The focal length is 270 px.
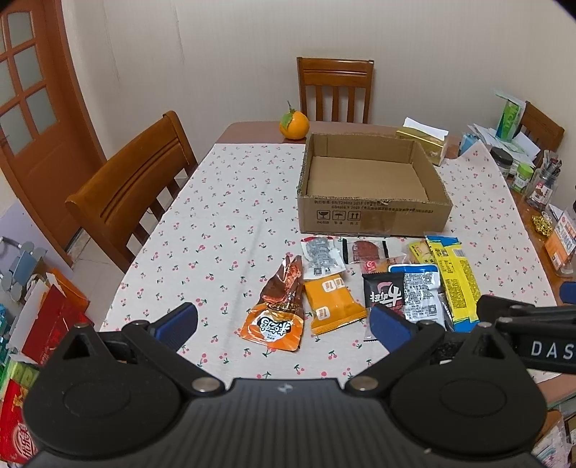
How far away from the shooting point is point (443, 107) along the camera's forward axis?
1.16 m

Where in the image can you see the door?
(32, 107)

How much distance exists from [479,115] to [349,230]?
56.19 inches

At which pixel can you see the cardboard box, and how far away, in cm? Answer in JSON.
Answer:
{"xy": [374, 212], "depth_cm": 39.4}

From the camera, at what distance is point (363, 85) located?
1138 mm

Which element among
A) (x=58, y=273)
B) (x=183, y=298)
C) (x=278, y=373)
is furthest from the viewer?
(x=58, y=273)

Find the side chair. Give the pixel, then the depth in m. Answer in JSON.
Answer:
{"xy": [133, 187], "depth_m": 0.518}

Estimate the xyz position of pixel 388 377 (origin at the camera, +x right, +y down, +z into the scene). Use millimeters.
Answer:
(28, 36, 61)

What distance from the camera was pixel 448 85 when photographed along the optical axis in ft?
3.48

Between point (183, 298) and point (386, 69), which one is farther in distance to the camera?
point (386, 69)

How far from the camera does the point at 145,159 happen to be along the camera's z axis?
551 millimetres

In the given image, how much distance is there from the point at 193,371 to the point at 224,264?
35.4 centimetres

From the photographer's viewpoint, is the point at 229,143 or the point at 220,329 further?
the point at 229,143

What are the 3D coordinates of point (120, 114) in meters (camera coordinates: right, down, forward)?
(-1.145, -0.888, 1.458)

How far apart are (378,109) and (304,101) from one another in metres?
0.41

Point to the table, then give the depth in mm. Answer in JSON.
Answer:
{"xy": [230, 201], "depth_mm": 520}

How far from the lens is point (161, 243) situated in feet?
1.48

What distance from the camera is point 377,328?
127 mm

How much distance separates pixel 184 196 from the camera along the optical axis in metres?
0.54

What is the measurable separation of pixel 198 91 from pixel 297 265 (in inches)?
55.83

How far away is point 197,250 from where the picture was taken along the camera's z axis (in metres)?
0.43
